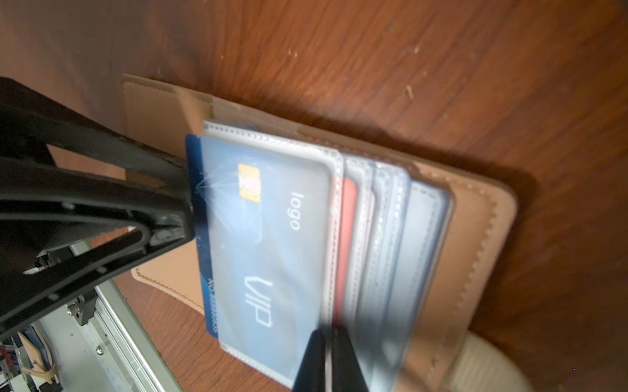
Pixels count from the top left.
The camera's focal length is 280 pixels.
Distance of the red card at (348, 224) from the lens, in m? about 0.082 m
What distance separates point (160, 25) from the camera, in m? about 0.113 m
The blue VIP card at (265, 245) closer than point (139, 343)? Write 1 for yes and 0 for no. 1
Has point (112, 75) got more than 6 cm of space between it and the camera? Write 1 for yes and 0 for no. 1
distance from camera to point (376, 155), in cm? about 7.5 cm
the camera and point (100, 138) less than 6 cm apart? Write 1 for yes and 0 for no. 0
